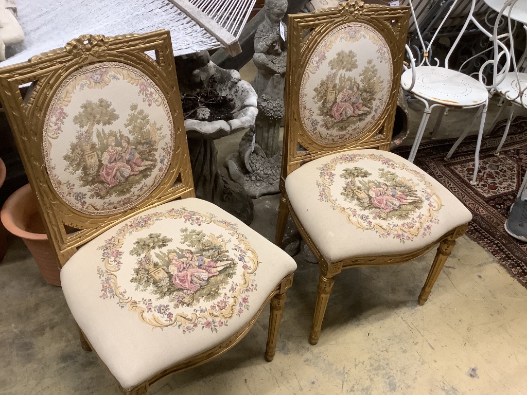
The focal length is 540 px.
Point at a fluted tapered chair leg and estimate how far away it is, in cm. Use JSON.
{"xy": [439, 263], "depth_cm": 158.3}
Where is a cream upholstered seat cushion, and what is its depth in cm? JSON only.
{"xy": [170, 286], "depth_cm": 118.4}
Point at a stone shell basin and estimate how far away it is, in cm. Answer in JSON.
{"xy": [240, 111], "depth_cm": 155.6}
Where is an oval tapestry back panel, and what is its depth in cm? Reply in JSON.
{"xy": [107, 138], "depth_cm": 121.0}
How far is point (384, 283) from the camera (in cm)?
179.1
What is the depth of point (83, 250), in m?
1.261
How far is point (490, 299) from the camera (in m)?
1.742
